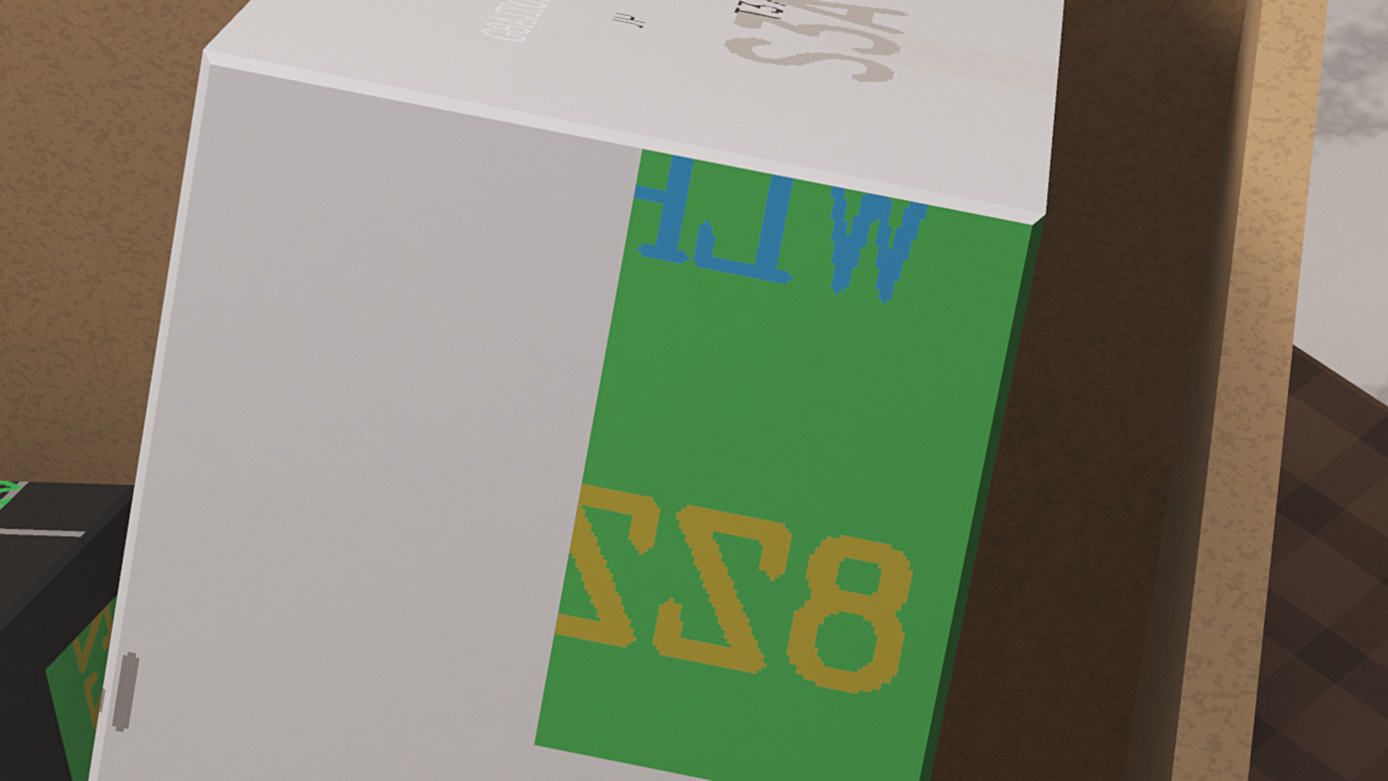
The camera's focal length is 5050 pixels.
How far into the scene is the surface at (762, 553), counting from the camera?
~0.378 m
Please compute the straight-line distance between the surface at (859, 591) and the surface at (911, 47).
~0.062 m
Please tell me the depth of the surface at (1029, 626) as seen from the camera.
~0.625 m
What's the range from the camera to the surface at (859, 591)?
~0.378 m
Check whether the surface at (1099, 189) lies at a greater depth than the surface at (911, 47).
yep
Tell me how far it is between the surface at (1029, 626) and the surface at (984, 681).
~0.012 m
Report the depth value at the surface at (984, 681).
~0.634 m
